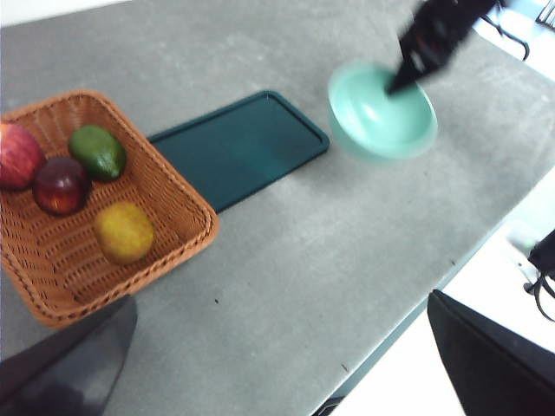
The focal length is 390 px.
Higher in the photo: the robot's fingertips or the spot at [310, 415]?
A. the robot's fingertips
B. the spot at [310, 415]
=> A. the robot's fingertips
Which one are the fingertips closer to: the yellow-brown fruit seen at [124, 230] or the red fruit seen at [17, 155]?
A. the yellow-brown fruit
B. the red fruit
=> A. the yellow-brown fruit
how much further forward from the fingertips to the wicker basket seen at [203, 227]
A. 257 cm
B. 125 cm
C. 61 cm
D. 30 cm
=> D. 30 cm
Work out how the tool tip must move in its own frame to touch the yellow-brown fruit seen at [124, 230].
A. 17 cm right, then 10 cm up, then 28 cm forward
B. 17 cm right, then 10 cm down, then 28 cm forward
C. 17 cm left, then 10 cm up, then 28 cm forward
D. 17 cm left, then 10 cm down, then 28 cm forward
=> D. 17 cm left, then 10 cm down, then 28 cm forward
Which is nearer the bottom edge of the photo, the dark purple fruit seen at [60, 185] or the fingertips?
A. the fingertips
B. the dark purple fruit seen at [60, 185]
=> A. the fingertips
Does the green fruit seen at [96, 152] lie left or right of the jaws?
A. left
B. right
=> A. left
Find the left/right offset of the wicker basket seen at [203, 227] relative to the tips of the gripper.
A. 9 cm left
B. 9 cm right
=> A. 9 cm left
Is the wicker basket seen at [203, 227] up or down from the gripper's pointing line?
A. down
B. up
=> A. down
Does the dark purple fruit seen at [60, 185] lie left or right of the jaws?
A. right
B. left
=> B. left
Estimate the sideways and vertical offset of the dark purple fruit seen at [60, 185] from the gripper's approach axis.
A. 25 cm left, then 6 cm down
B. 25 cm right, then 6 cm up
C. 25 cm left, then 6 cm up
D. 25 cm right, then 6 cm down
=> A. 25 cm left, then 6 cm down
